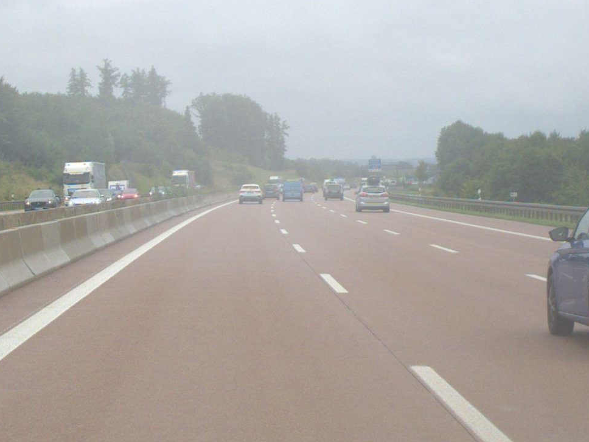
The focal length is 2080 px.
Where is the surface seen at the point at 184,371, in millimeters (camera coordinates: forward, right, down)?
(16636, -881, 1194)

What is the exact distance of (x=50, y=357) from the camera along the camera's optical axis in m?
17.7

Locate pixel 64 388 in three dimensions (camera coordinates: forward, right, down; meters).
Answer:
(15.12, -1.67, 1.21)

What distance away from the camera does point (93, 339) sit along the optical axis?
19602 mm

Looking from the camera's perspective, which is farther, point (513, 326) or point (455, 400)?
point (513, 326)

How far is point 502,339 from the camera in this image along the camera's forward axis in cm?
2017

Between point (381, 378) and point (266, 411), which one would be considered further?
point (381, 378)

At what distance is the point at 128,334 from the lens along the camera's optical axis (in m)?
20.3

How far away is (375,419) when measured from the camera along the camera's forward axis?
44.0 ft

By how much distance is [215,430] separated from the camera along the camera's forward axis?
1276 cm

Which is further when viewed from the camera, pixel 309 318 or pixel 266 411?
pixel 309 318

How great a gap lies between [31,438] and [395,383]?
437cm

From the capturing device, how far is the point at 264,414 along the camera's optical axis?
13582 mm

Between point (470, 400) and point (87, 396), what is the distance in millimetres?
2672

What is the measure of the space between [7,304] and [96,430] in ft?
41.4

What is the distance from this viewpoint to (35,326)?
2137 cm

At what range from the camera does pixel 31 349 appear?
60.8 feet

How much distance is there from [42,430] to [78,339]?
6908mm

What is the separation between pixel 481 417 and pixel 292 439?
167 cm

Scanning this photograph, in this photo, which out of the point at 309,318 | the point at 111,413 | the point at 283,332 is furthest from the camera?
the point at 309,318

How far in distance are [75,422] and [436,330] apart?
888 cm

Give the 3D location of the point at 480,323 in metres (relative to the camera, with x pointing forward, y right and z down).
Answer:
(22.61, 2.01, 1.10)

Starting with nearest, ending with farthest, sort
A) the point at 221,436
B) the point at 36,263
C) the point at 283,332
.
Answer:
1. the point at 221,436
2. the point at 283,332
3. the point at 36,263
